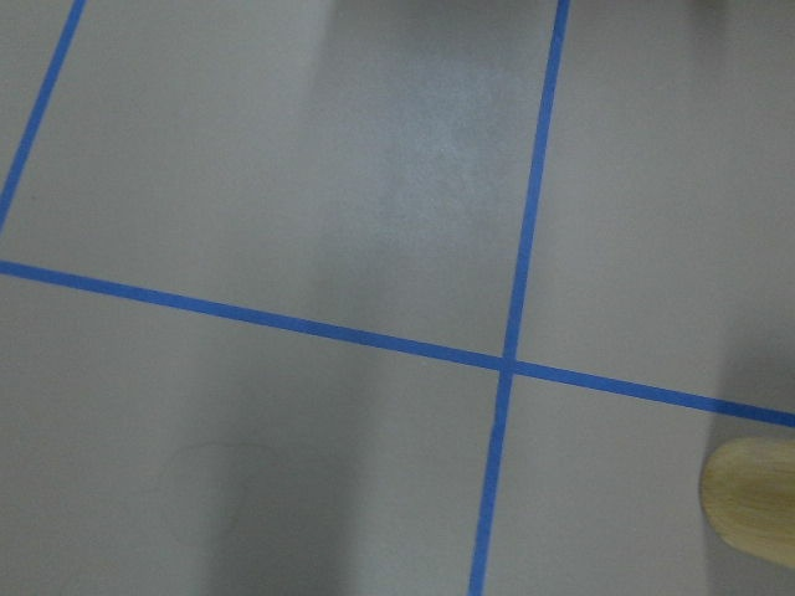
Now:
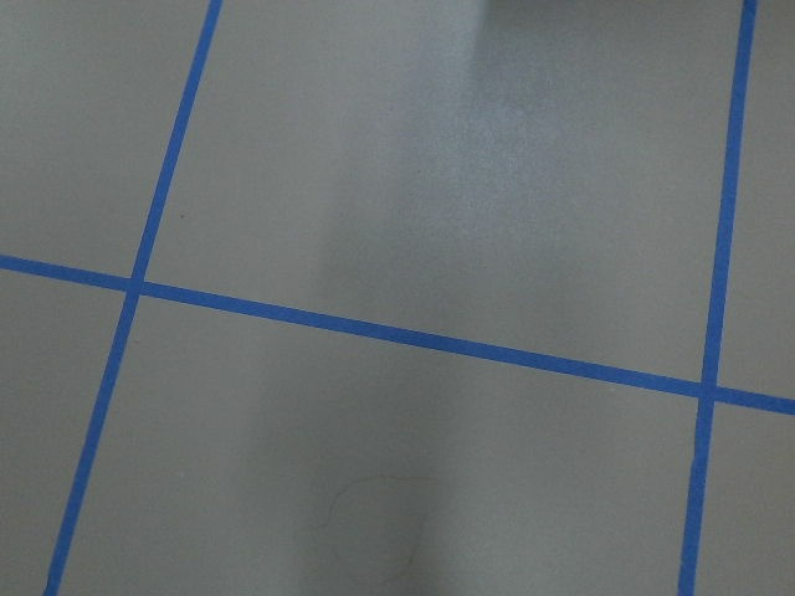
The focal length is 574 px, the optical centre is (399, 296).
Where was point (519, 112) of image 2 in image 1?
[357, 114]
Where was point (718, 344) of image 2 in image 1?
[519, 324]
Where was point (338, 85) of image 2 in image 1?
[191, 82]
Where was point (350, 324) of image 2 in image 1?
[190, 302]
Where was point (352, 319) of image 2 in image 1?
[192, 298]
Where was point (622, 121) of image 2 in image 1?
[447, 126]
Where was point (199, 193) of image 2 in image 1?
[52, 177]
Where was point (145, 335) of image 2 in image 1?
out of view
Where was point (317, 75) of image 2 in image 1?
[172, 72]
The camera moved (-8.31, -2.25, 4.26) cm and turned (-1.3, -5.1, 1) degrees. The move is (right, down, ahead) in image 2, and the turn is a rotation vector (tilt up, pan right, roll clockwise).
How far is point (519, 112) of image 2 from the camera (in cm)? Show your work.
In image 1: (357, 114)
Lens distortion: small
Without the rotation = (357, 114) rotated by (1.3, 5.1, -1) degrees = (405, 100)
Parallax in x = 405 − 519 = -114 px
Pixels from centre = 405 − 399 = 6 px
Depth = (focal length × move right − pixels from centre × move ahead) ÷ parallax = (574 × (-8.31) − 6 × 4.26) ÷ (-114) = (-4769.94 − 25.56) ÷ (-114) = -4795.5 ÷ (-114) = 42.1 cm
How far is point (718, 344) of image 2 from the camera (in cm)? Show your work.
In image 1: (519, 324)
Lens distortion: small
Without the rotation = (519, 324) rotated by (1.3, 5.1, -1) degrees = (574, 309)
Parallax in x = 574 − 718 = -144 px
Pixels from centre = 574 − 399 = 175 px
Depth = (focal length × move right − pixels from centre × move ahead) ÷ parallax = (574 × (-8.31) − 175 × 4.26) ÷ (-144) = (-4769.94 − 745.5) ÷ (-144) = -5515.44 ÷ (-144) = 38.3 cm
